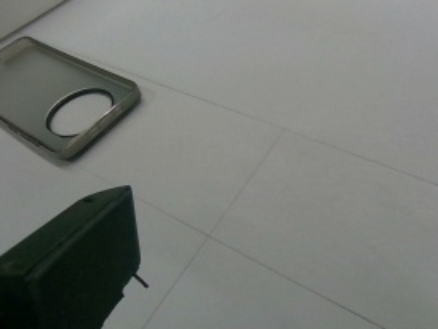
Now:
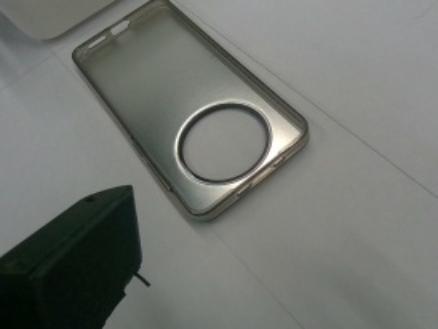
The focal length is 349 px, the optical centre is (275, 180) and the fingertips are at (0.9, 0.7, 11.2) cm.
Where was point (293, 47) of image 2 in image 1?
[127, 49]
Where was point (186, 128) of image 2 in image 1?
[52, 112]
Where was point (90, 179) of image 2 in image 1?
out of view
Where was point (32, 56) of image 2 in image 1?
out of view
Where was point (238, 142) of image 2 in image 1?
[92, 110]
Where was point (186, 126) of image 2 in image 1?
[51, 111]
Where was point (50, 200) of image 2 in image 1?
out of view
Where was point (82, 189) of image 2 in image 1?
out of view
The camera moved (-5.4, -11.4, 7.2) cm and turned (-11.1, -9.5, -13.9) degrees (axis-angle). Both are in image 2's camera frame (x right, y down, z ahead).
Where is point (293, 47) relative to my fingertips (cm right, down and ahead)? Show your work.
Same point in image 1: (127, 49)
Lens distortion: small
Without the rotation = (127, 49) rotated by (11.1, 9.5, 13.9) degrees = (225, -54)
Shift in y = -54 - 47 = -101 px
Pixels from centre = -54 - 180 = -234 px
Depth = (focal length × move down - pixels from centre × move ahead) / shift = (349 × (-11.4) - (-234) × 7.2) / (-101) = (-3978.6 - (-1684.8)) / (-101) = -2293.8 / (-101) = 22.7 cm
Right of the camera = (x - centre x) × depth / focal length = (293 - 275) × 22.7 / 349 = 1.2 cm
Down from the camera = (y - centre y) × depth / focal length = (47 - 180) × 22.7 / 349 = -8.7 cm
Offset = (right, down, depth) - fingertips = (1.2, -8.7, 22.7) - (0.9, 0.7, 11.2) = (0.3, -9.4, 11.5) cm
Would the fingertips close on that exact spot? no
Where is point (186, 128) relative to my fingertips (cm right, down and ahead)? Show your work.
Same point in image 1: (52, 112)
Lens distortion: small
Without the rotation = (52, 112) rotated by (11.1, 9.5, 13.9) degrees = (143, 2)
Shift in y = 2 - 128 = -126 px
Pixels from centre = 2 - 180 = -178 px
Depth = (focal length × move down - pixels from centre × move ahead) / shift = (349 × (-11.4) - (-178) × 7.2) / (-126) = (-3978.6 - (-1281.6)) / (-126) = -2697 / (-126) = 21.4 cm
Right of the camera = (x - centre x) × depth / focal length = (186 - 275) × 21.4 / 349 = -5.5 cm
Down from the camera = (y - centre y) × depth / focal length = (128 - 180) × 21.4 / 349 = -3.2 cm
Offset = (right, down, depth) - fingertips = (-5.5, -3.2, 21.4) - (0.9, 0.7, 11.2) = (-6.4, -3.9, 10.2) cm
Would the fingertips close on that exact spot? no
